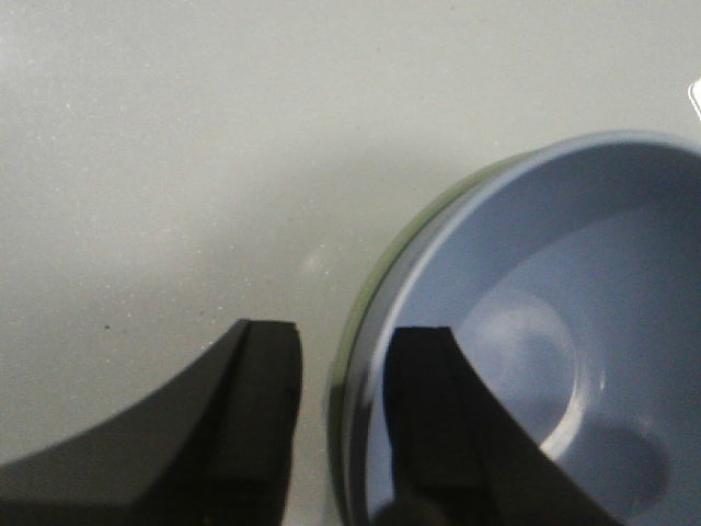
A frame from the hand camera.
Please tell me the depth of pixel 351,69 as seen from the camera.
Around 18 centimeters

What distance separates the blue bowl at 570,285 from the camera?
Around 18 centimeters

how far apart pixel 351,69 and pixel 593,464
Around 15 centimeters

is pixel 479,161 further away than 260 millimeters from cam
Nope

